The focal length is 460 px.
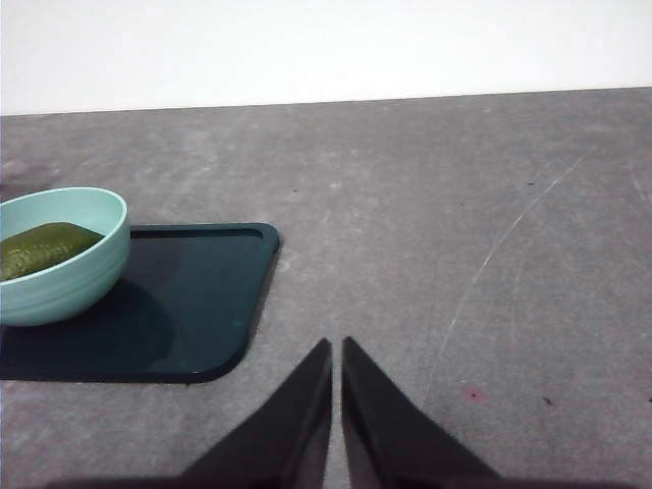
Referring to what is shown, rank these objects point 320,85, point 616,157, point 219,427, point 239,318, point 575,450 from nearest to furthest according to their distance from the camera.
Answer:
point 575,450 < point 219,427 < point 239,318 < point 616,157 < point 320,85

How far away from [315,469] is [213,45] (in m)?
0.665

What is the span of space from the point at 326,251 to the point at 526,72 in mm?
461

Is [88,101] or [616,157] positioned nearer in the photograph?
[616,157]

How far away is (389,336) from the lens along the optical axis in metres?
0.285

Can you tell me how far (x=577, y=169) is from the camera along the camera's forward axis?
45.2 cm

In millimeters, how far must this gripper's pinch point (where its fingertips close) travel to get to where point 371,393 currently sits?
34

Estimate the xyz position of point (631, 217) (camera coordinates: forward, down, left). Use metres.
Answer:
(0.376, -0.021, -0.242)

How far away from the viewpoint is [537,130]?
54.0cm

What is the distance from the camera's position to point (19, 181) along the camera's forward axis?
1.689 feet

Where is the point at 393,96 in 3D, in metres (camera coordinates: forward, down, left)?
(0.673, -0.215, -0.087)

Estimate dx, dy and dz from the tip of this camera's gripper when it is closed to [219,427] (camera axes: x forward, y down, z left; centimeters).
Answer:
(11.6, 6.6, 6.0)

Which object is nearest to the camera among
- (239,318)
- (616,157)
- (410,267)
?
(239,318)

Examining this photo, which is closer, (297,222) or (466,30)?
(297,222)

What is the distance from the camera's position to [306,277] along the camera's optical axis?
0.338 m

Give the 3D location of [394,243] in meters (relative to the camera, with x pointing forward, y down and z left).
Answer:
(0.367, 0.001, -0.049)

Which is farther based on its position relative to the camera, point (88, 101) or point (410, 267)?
point (88, 101)

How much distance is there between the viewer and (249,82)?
0.674 metres

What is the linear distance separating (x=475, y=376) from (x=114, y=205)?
0.267 meters

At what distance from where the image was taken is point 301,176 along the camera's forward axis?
0.481 metres

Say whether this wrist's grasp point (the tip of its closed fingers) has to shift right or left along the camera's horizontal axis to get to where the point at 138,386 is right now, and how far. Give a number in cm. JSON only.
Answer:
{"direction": "left", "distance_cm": 11.3}

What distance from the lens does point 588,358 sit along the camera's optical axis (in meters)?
0.261

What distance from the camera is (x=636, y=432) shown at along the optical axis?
222mm

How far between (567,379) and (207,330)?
213 mm

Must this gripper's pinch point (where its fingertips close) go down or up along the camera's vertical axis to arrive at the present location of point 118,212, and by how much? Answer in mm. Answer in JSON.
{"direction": "up", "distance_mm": 51}

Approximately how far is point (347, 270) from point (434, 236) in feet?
0.266

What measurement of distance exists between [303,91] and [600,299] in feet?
1.666
